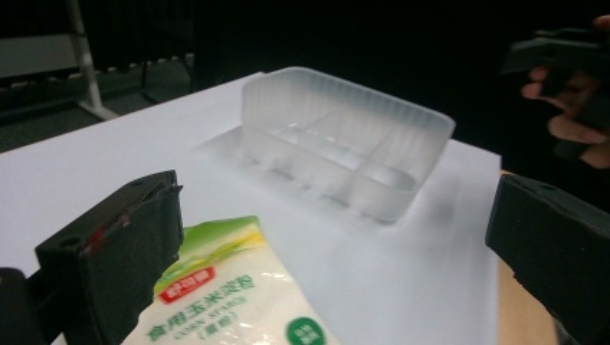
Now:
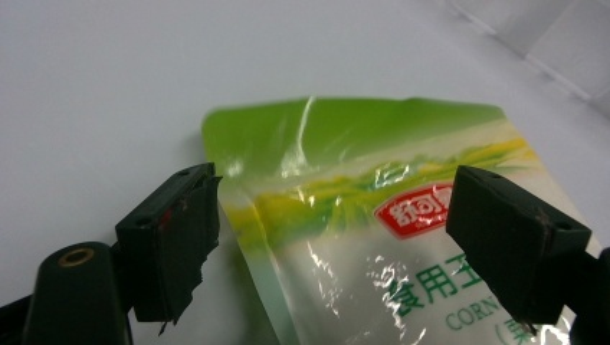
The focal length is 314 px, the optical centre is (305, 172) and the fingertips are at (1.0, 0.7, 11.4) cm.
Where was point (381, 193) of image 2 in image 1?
[166, 283]
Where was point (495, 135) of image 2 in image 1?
[241, 234]
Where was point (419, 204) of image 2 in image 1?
[183, 283]
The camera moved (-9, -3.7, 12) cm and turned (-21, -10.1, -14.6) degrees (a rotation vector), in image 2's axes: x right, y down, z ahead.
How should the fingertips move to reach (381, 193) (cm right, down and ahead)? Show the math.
Match in image 1: (166, 283)
Lens distortion: small
Without the rotation = (166, 283) rotated by (21, 10.1, 14.6) degrees = (225, 134)
Disparity in x = 225 − 381 = -156 px
Pixels from centre = 225 − 305 = -80 px
Depth = (focal length × move right − pixels from centre × move ahead) ÷ disparity = (314 × (-9) − (-80) × 12) ÷ (-156) = (-2826 − (-960)) ÷ (-156) = -1866 ÷ (-156) = 12.0 cm
Right of the camera = (x − centre x) × depth ÷ focal length = (381 − 305) × 12.0 ÷ 314 = 2.9 cm
Down from the camera = (y − centre y) × depth ÷ focal length = (193 − 172) × 12.0 ÷ 314 = 0.8 cm
Offset = (right, down, depth) − fingertips = (2.9, 0.8, 12.0) − (1.0, 0.7, 11.4) = (1.9, 0.1, 0.6) cm
Would closing now pinch that exact spot? maybe
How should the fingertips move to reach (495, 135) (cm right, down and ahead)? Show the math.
Match in image 1: (241, 234)
Lens distortion: small
Without the rotation = (241, 234) rotated by (21, 10.1, 14.6) degrees = (299, 108)
Disparity in x = 299 − 495 = -196 px
Pixels from centre = 299 − 305 = -6 px
Depth = (focal length × move right − pixels from centre × move ahead) ÷ disparity = (314 × (-9) − (-6) × 12) ÷ (-196) = (-2826 − (-72)) ÷ (-196) = -2754 ÷ (-196) = 14.1 cm
Right of the camera = (x − centre x) × depth ÷ focal length = (495 − 305) × 14.1 ÷ 314 = 8.5 cm
Down from the camera = (y − centre y) × depth ÷ focal length = (135 − 172) × 14.1 ÷ 314 = -1.7 cm
Offset = (right, down, depth) − fingertips = (8.5, -1.7, 14.1) − (1.0, 0.7, 11.4) = (7.5, -2.4, 2.7) cm
Would closing now pinch that exact spot? no
